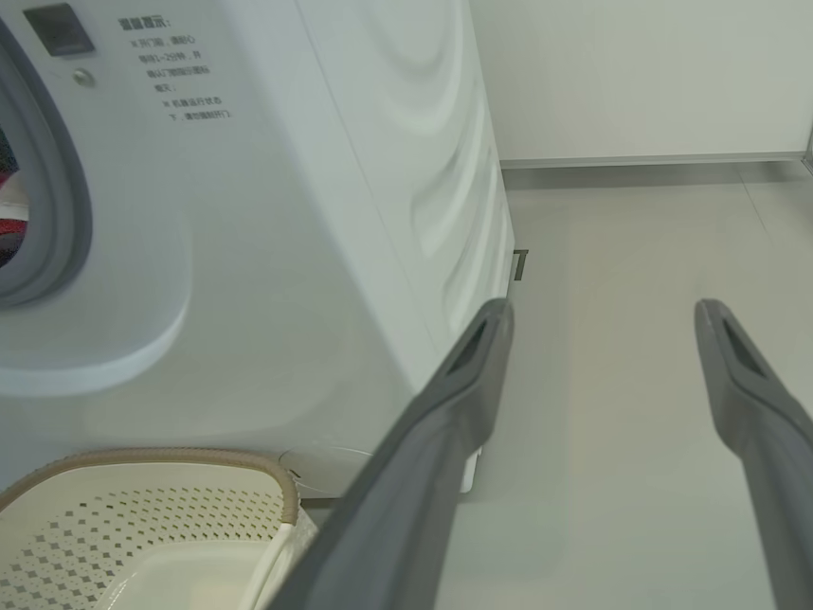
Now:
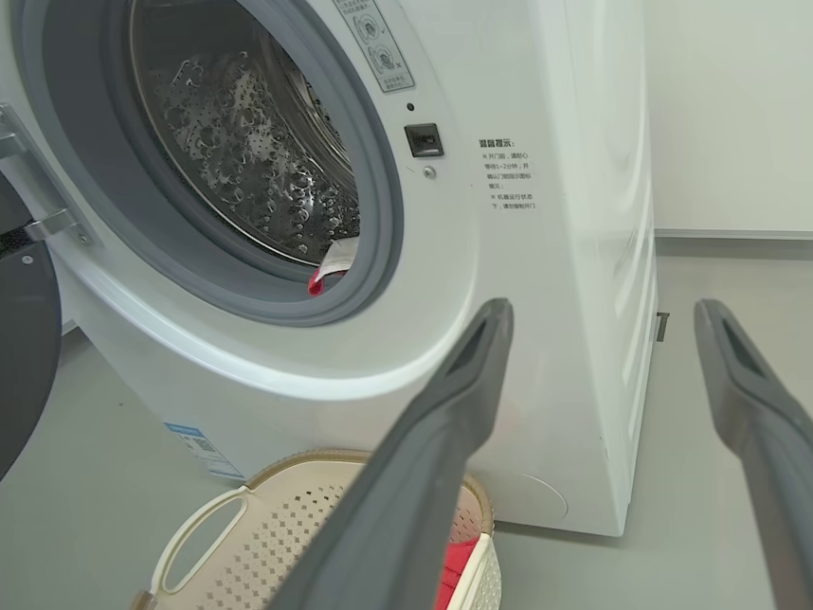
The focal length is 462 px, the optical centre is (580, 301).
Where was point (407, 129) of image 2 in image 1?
[30, 14]
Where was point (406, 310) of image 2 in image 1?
[124, 272]
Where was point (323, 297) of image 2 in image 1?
[11, 267]
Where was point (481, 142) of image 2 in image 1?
[123, 23]
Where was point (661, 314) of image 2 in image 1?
[519, 252]
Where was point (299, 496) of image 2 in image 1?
[71, 511]
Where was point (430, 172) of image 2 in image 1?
[84, 78]
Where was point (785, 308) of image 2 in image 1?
[644, 235]
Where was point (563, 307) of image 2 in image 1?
[316, 251]
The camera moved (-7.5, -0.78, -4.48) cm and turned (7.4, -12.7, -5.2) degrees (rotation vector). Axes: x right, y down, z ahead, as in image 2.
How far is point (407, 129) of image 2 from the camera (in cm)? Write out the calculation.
Match in image 1: (30, 14)
Lens distortion: too large to triangulate
Depth by eye: about 30.2 cm
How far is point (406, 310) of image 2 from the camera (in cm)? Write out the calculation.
Match in image 1: (124, 272)
Lens distortion: too large to triangulate
Depth by eye: about 39.9 cm
